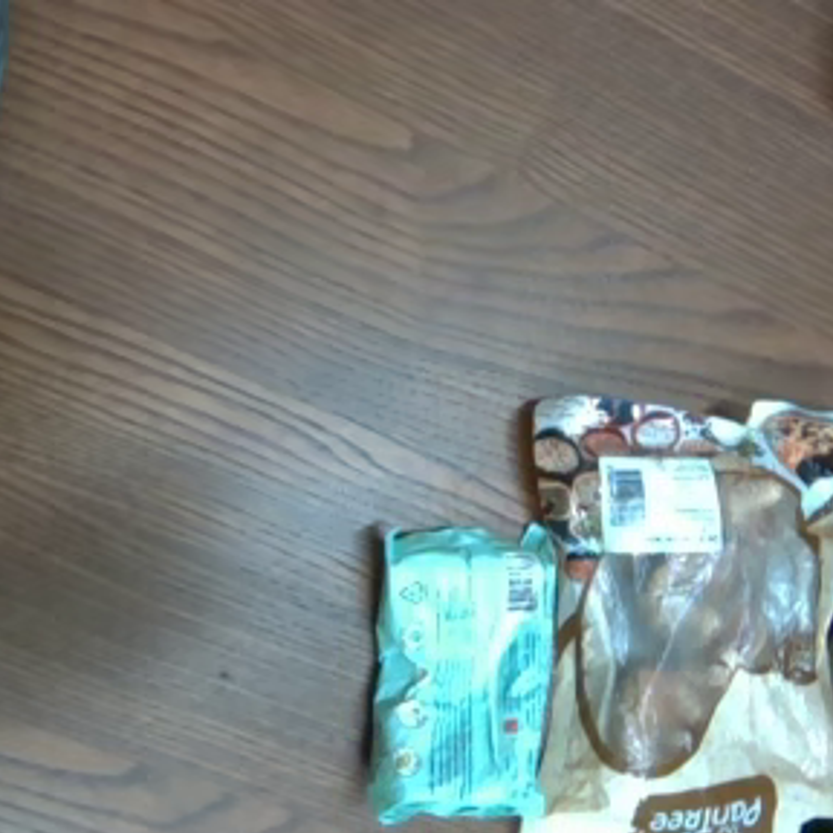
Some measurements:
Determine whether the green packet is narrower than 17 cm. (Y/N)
Y

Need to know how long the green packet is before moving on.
11.5 cm

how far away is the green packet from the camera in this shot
38.1 cm

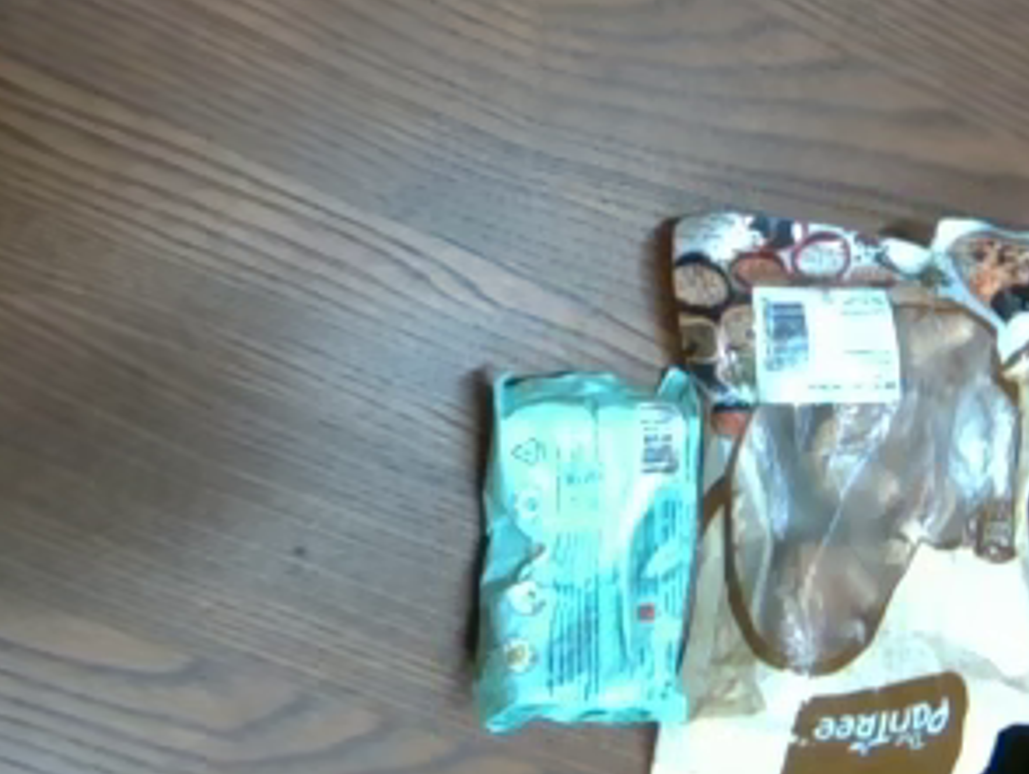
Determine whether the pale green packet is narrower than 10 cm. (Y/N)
Y

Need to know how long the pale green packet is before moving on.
11.4 cm

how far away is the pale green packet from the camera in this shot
38.2 cm

